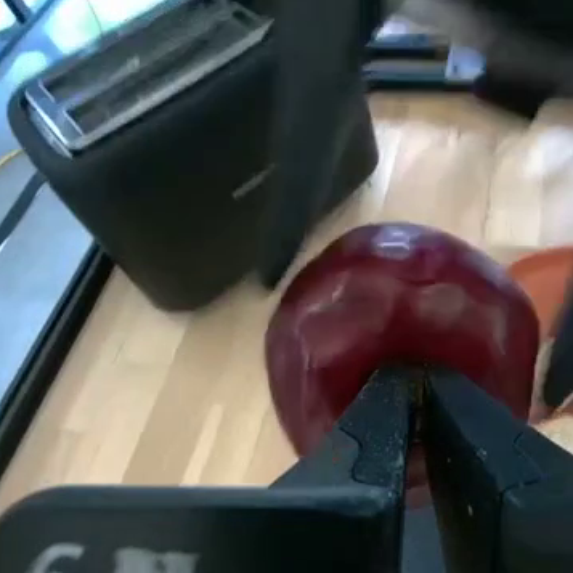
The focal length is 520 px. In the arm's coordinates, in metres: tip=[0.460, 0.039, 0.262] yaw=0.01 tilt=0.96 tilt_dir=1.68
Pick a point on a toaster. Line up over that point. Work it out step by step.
Toaster: pixel (142, 117)
Where the gripper would land: (437, 557)
Gap right in the image ≈ -0.161 m
Gap up in the image ≈ 0.224 m
Image right, in the arm's axes = (cos(yaw), sin(yaw)) = (cos(0.01), sin(0.01)) = (1.000, 0.010)
Image up, in the arm's axes = (-sin(yaw), cos(yaw)) = (-0.010, 1.000)
Move = gap right × image right + gap up × image up = -0.161 × (1.000, 0.010) + 0.224 × (-0.010, 1.000) = (-0.163, 0.222) m
New position = tip + move = (0.460, 0.039) + (-0.163, 0.222) = (0.297, 0.261) m
Distance to move = √((-0.163)² + 0.222²) = 0.275 m
Lined up before the move (within 0.02 m)? 0.275 ≥ 0.02, so no
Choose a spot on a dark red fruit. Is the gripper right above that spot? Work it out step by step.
Dark red fruit: pixel (402, 297)
Where the gripper would land: (437, 557)
Gap right in the image ≈ -0.001 m
Gap up in the image ≈ 0.014 m
Image right, in the arm's axes = (cos(yaw), sin(yaw)) = (cos(0.01), sin(0.01)) = (1.000, 0.010)
Image up, in the arm's axes = (-sin(yaw), cos(yaw)) = (-0.010, 1.000)
Move = gap right × image right + gap up × image up = -0.001 × (1.000, 0.010) + 0.014 × (-0.010, 1.000) = (-0.001, 0.014) m
New position = tip + move = (0.460, 0.039) + (-0.001, 0.014) = (0.459, 0.053) m
Distance to move = √((-0.001)² + 0.014²) = 0.014 m
Lined up (within 0.02 m)? 0.014 < 0.02, so yes
